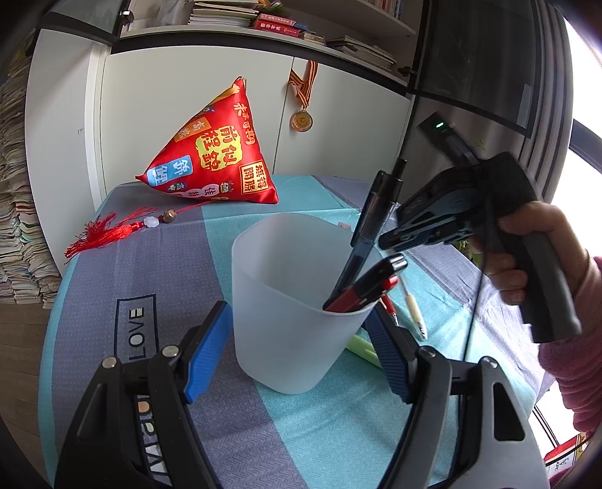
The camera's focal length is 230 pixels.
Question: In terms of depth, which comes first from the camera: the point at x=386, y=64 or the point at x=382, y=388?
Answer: point at x=382, y=388

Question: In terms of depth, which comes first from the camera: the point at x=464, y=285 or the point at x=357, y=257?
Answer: point at x=357, y=257

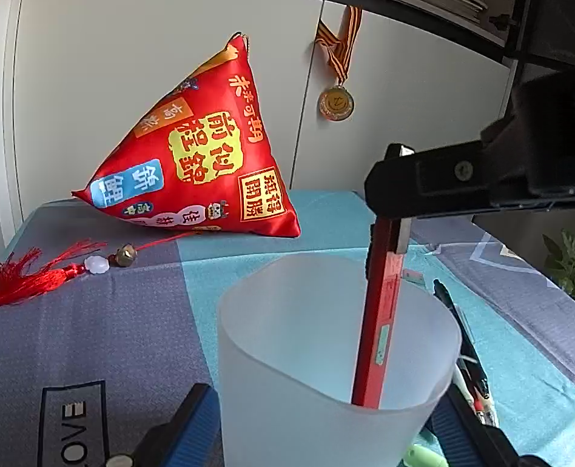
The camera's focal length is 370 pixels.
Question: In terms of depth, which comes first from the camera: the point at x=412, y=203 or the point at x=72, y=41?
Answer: point at x=412, y=203

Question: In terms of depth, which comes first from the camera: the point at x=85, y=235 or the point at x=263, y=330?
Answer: point at x=263, y=330

